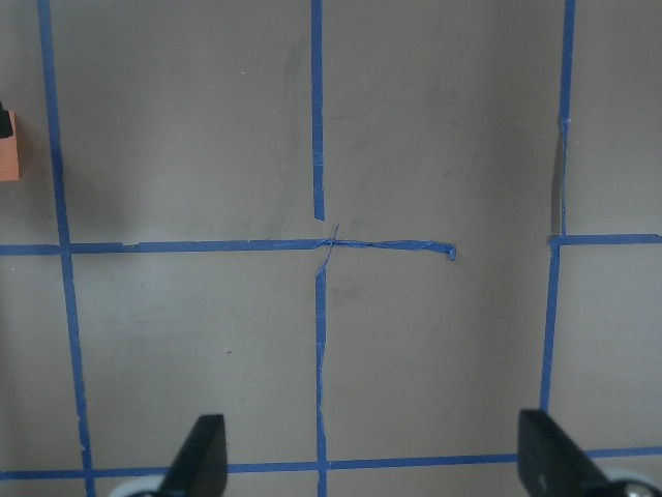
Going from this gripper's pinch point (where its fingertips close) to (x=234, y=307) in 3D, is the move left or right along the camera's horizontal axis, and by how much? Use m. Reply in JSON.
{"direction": "left", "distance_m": 0.110}

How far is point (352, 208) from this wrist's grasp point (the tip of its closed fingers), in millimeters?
321

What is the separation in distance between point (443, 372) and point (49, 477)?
1.405ft

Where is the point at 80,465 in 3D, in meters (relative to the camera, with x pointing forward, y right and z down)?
(0.501, -0.264, 0.225)

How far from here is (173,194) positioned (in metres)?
0.46

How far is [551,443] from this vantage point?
0.12 metres

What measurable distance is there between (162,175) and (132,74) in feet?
0.31

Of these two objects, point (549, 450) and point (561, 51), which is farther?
point (561, 51)

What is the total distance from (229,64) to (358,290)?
24.5cm

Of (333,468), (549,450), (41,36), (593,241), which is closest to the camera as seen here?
(549,450)

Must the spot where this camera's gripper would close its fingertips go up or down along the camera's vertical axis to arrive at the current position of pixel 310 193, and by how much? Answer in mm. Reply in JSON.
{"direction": "up", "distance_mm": 113}

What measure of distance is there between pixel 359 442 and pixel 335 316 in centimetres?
14.3

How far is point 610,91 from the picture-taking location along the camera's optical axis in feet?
1.50

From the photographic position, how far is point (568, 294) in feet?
1.61

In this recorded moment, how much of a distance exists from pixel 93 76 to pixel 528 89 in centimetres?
40.2

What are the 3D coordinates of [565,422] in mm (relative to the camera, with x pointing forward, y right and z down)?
(518, 252, 187)

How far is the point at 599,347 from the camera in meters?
0.50

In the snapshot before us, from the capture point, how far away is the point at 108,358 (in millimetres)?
482

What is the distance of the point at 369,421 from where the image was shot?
50.7 cm

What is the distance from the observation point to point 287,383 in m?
0.49

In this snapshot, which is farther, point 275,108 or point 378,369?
point 378,369

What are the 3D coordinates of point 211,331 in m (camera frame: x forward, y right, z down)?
(0.482, -0.121, 0.082)

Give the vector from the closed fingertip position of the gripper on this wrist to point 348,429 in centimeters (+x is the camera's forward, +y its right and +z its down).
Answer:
(34.7, 0.4, 13.1)

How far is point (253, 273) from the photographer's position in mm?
473

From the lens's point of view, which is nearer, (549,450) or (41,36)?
(549,450)

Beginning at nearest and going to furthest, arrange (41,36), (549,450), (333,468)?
(549,450)
(41,36)
(333,468)

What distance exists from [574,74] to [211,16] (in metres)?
0.34
